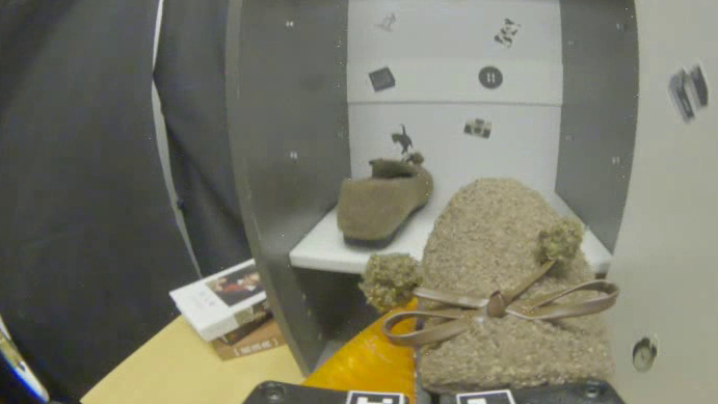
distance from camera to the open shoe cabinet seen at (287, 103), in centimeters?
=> Maybe 34.5 cm.
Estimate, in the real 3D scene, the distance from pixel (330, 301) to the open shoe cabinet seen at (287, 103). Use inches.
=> Close to 12.3 in.
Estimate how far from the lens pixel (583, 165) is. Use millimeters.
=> About 352 mm from the camera.
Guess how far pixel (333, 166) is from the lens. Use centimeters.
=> 47.9 cm, roughly.
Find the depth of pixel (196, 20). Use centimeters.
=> 70.8 cm.
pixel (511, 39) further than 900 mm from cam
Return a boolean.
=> false
